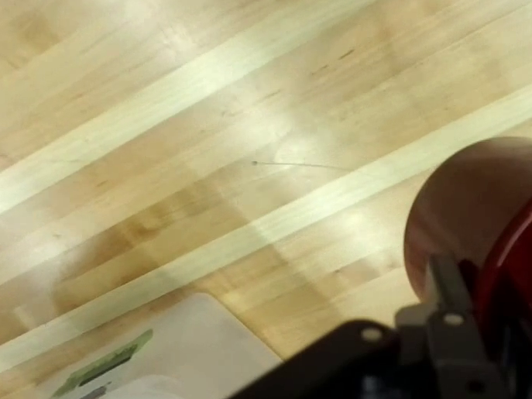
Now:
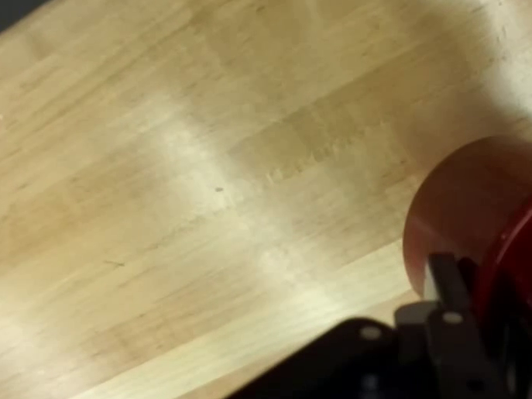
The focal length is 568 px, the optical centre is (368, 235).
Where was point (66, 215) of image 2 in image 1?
out of view
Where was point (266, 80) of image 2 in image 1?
out of view
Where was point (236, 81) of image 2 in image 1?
out of view
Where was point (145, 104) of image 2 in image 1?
out of view
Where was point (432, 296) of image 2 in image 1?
on the gripper
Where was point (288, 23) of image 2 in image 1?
out of view
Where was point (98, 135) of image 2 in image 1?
out of view
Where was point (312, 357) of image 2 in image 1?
on the gripper
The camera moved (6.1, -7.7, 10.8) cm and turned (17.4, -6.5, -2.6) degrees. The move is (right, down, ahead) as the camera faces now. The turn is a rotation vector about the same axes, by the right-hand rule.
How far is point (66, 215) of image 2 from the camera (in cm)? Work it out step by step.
Match in image 1: out of view, so can't triangulate
Estimated depth ≈ 29.2 cm
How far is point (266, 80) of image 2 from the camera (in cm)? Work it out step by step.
Match in image 1: out of view, so can't triangulate
Estimated depth ≈ 26.6 cm
